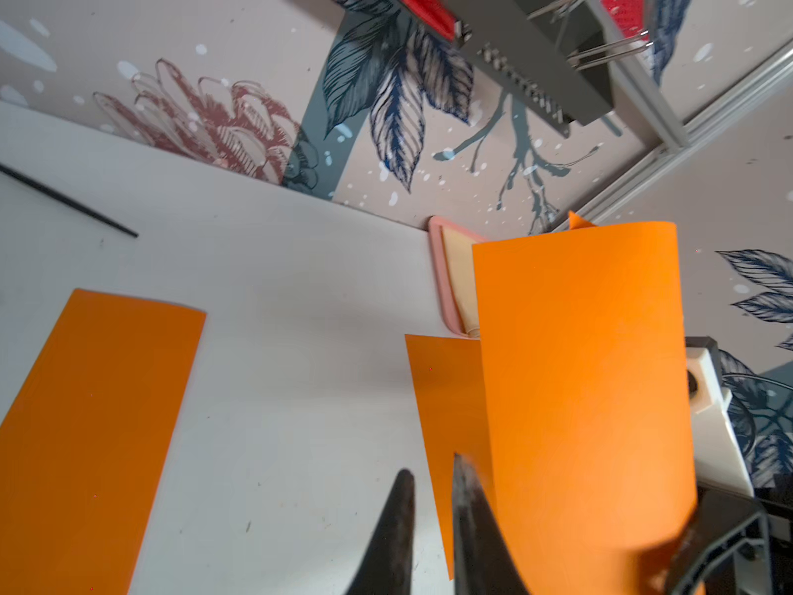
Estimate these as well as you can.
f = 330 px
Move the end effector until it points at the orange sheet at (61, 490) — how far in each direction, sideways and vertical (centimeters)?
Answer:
27.6 centimetres left and 14.7 centimetres down.
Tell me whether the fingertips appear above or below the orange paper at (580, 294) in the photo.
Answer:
Below.
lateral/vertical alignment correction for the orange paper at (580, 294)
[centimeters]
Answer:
5.8 centimetres right and 2.7 centimetres up.
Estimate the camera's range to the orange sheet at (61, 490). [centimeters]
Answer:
Roughly 24.7 centimetres.
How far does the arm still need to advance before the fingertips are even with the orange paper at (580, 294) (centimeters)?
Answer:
Roughly 5.6 centimetres.
